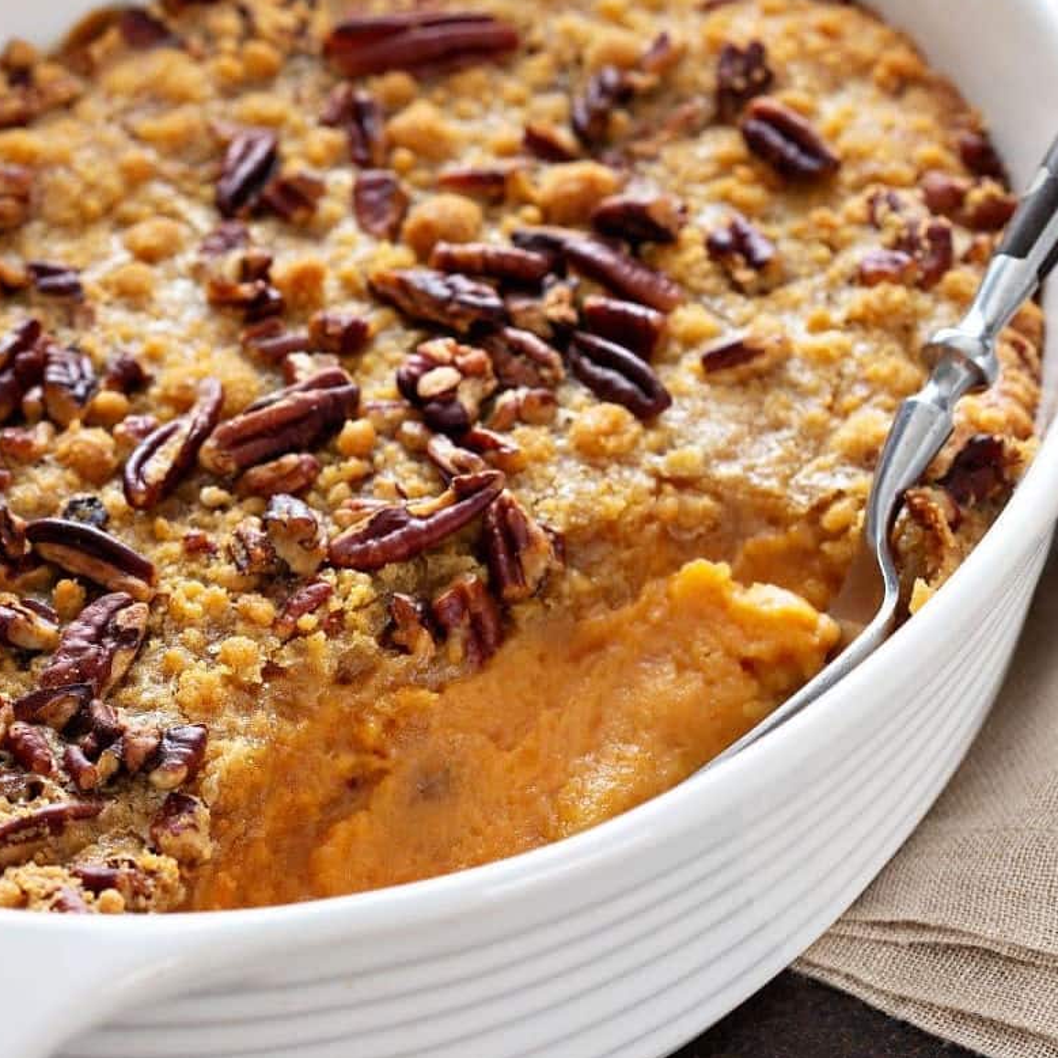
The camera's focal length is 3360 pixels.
Input: Say the depth of the pecan piece near <416, 41>. [millimetres] A rough figure will do. Spell it out.
Output: Five hundred ninety-nine millimetres.
Input: How much distance separates the camera from the spot at <342, 700>, in millimetres? A rough figure will do. Spell it out.
Output: Five hundred sixteen millimetres.
Input: What's the distance to the spot at <989, 730> from the camera position, in millimetres? A rough figure will do. Spell it out.
Output: Five hundred forty-eight millimetres.
